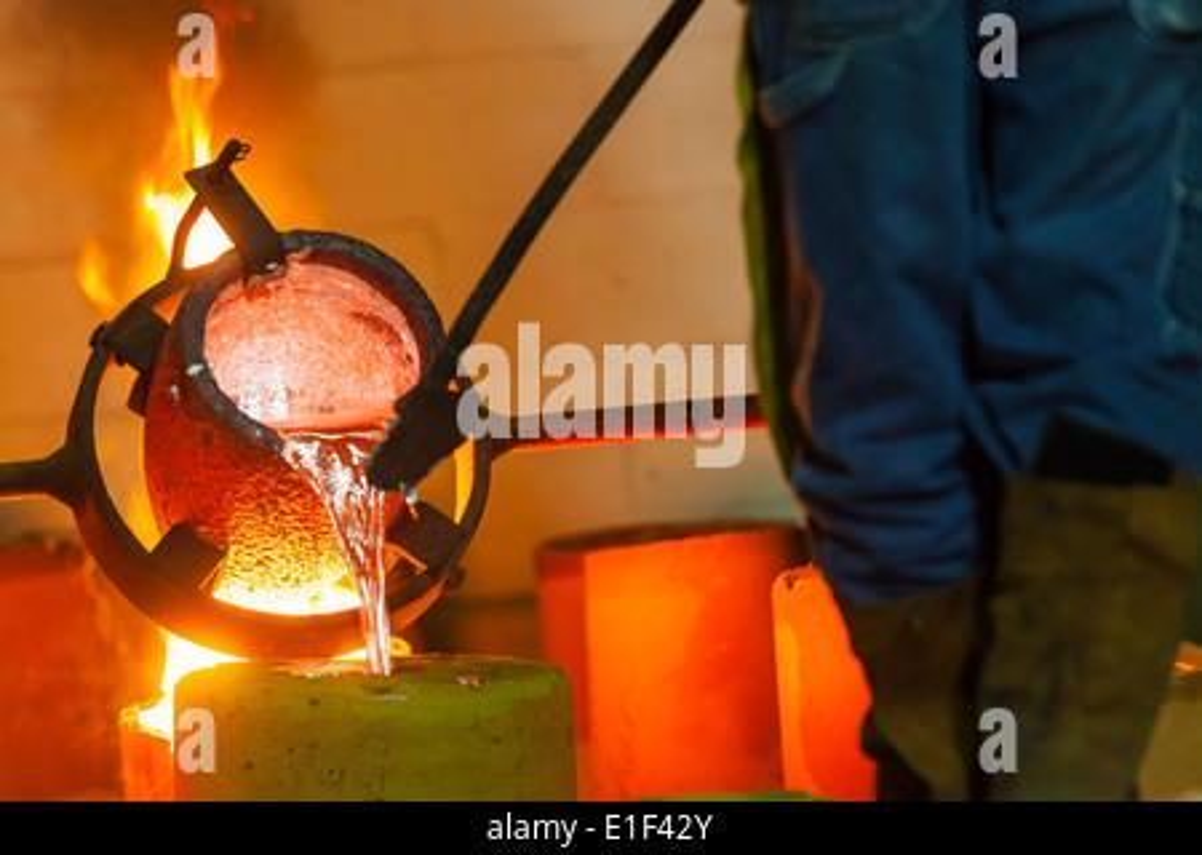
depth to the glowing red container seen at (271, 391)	6 ft
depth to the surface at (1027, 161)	5 ft
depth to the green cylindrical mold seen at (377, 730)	5 ft
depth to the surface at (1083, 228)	5 ft
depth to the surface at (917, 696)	5 ft
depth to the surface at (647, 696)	7 ft
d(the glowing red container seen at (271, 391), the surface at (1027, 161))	3 ft
